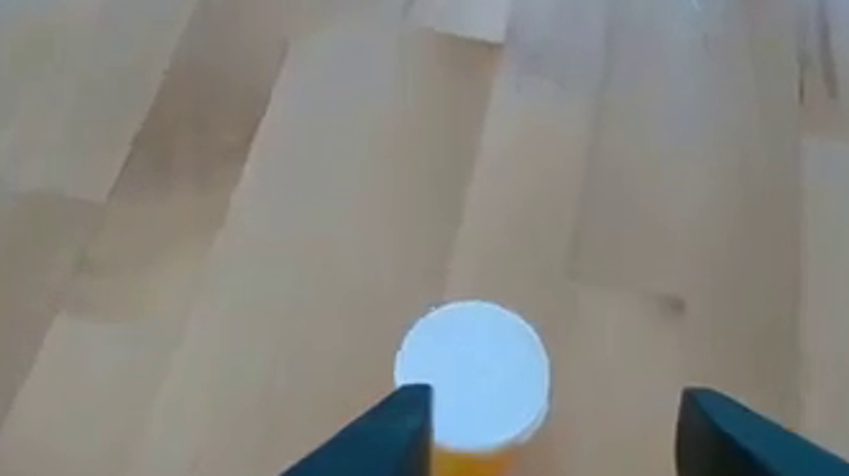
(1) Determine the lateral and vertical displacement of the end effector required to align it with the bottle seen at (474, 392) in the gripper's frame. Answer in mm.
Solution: It's 13 millimetres to the left and 55 millimetres down.
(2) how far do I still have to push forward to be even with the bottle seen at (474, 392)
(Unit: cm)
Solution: 11.8 centimetres along the approach axis.
